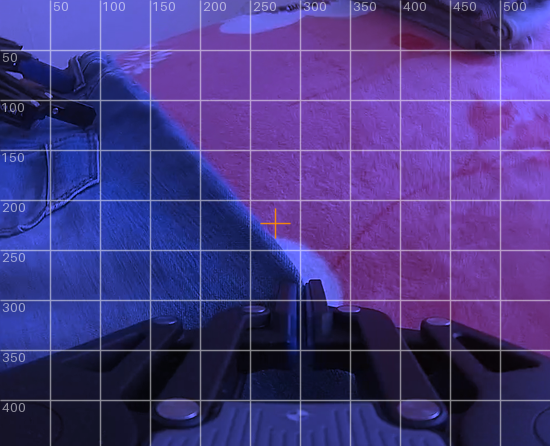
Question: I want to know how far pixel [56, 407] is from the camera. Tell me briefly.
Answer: Approximately 5.5 cm.

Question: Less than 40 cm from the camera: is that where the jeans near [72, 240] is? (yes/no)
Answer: yes

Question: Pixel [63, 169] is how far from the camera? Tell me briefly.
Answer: It's 20.7 cm away.

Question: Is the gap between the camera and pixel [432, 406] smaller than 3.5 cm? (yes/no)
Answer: no

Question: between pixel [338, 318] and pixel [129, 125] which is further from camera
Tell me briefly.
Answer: Pixel [129, 125] is the more distant one.

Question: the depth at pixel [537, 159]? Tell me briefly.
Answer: Depth: 21.3 cm.

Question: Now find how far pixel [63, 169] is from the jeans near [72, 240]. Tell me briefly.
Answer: The distance is about 5.8 cm.

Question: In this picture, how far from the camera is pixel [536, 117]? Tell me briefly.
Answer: It's 24.0 cm away.

